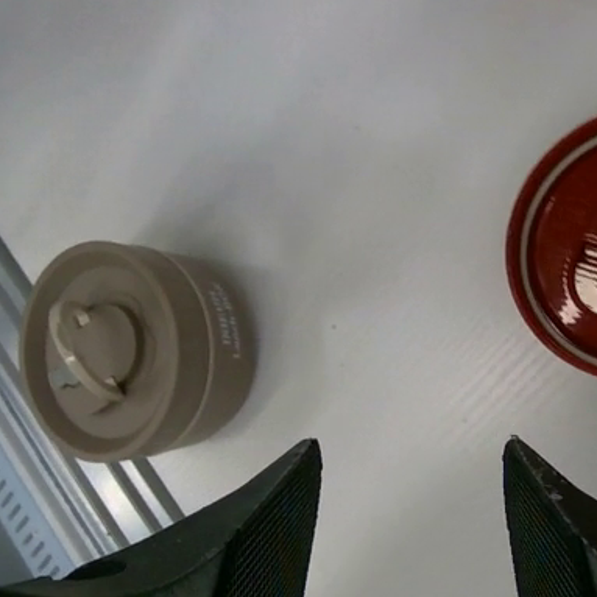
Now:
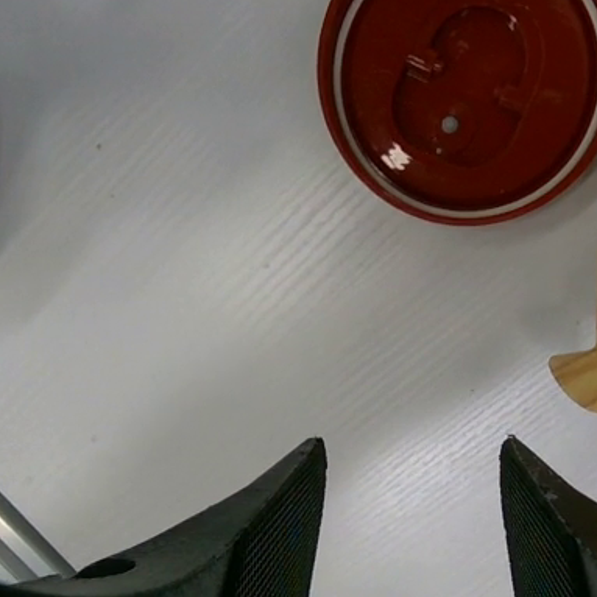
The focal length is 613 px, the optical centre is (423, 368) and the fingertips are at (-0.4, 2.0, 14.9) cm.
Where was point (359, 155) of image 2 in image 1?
[544, 323]
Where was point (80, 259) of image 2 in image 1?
[316, 417]
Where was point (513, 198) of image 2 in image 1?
out of view
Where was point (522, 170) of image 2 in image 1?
out of view
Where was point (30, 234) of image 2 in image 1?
[281, 398]
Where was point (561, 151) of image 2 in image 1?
out of view
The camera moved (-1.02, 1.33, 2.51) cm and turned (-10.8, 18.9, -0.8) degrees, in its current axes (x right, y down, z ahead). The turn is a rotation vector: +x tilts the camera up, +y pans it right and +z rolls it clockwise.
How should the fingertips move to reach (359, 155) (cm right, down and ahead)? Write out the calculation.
Match in image 1: (544, 323)
Lens distortion: small
Corrected for the turn = (544, 323) rotated by (10.8, -18.9, 0.8) degrees = (341, 204)
Shift in y = 204 - 155 = 49 px
Pixels from centre = 204 - 368 = -164 px
Depth = (focal length * move down - pixels from centre * move ahead) / shift = (613 * 1.33 - (-164) * 2.51) / 49 = (815.29 - (-411.64)) / 49 = 1226.93 / 49 = 25.0 cm
Right of the camera = (x - centre x) * depth / focal length = (359 - 423) * 25.0 / 613 = -2.6 cm
Down from the camera = (y - centre y) * depth / focal length = (155 - 368) * 25.0 / 613 = -8.7 cm
Offset = (right, down, depth) - fingertips = (-2.6, -8.7, 25.0) - (-0.4, 2.0, 14.9) = (-2.2, -10.7, 10.1) cm
Would the fingertips close on that exact spot? no
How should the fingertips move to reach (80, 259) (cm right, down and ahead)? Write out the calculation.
Match in image 1: (316, 417)
Lens distortion: small
Corrected for the turn = (316, 417) rotated by (10.8, -18.9, 0.8) degrees = (85, 296)
Shift in y = 296 - 259 = 37 px
Pixels from centre = 296 - 368 = -72 px
Depth = (focal length * move down - pixels from centre * move ahead) / shift = (613 * 1.33 - (-72) * 2.51) / 37 = (815.29 - (-180.72)) / 37 = 996.01 / 37 = 26.9 cm
Right of the camera: about -15.3 cm
Down from the camera: about -4.8 cm
Offset = (right, down, depth) - fingertips = (-15.3, -4.8, 26.9) - (-0.4, 2.0, 14.9) = (-14.9, -6.8, 12.0) cm
Would the fingertips close on that exact spot? no
